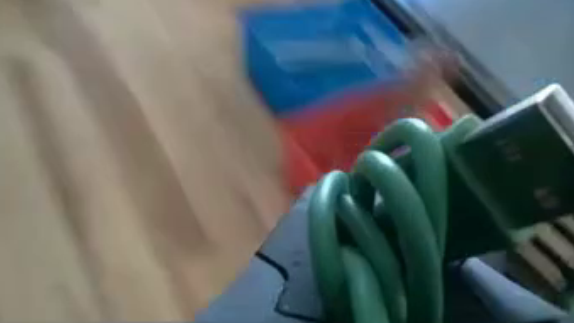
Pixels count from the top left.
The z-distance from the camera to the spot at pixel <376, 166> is 2.9 inches.
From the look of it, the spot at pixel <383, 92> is 18.7 inches from the camera.
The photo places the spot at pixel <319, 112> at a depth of 17.6 inches.
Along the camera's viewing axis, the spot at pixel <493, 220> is 2.9 inches out.
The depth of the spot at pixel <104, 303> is 14.4 inches.
